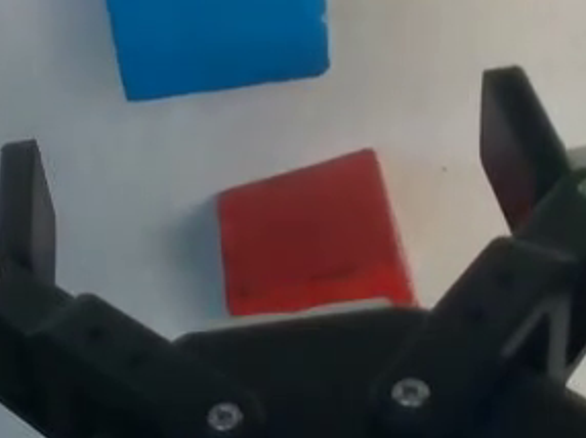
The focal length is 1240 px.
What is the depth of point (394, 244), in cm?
33.8
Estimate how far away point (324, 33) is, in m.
0.284
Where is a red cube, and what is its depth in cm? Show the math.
Pixel: (308, 236)
Endpoints: (222, 243), (396, 226)
Apparent size = √((396 − 222)² + (243 − 226)²) = 175 px
Real size ≈ 5.0 cm
Depth = focal length × real size ÷ apparent size = 1240 × 5.0 ÷ 175 = 35.4 cm
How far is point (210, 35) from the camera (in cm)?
28.4
